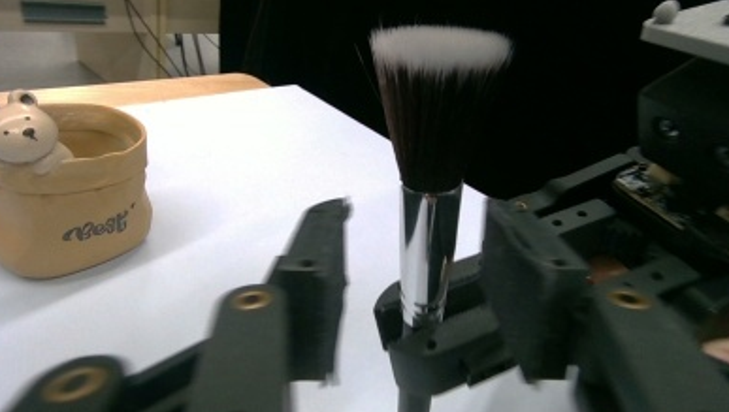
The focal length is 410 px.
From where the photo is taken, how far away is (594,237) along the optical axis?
0.14m

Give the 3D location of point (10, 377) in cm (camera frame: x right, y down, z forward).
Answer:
(-16.4, 7.9, 19.2)

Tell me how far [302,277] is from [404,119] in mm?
34

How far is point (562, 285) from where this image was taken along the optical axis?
0.07 m

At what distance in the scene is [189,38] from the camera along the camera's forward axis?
1689 millimetres

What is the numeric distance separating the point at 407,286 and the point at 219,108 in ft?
1.42

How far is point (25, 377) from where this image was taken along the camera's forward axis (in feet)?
0.63

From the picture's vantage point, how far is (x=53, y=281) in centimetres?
23.8

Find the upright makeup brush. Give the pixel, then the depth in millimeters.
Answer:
[430,172], 78 millimeters

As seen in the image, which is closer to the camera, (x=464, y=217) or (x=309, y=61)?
(x=464, y=217)

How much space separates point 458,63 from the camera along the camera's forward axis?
2.67 inches

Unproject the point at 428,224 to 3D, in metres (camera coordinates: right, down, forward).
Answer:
(0.013, 0.004, 0.084)

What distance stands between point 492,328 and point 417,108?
0.07 meters

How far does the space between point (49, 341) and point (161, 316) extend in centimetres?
5.1

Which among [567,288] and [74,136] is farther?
[74,136]

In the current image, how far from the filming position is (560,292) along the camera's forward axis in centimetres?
7.1

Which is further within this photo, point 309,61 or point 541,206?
point 309,61

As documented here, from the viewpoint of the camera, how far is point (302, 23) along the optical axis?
1.25m
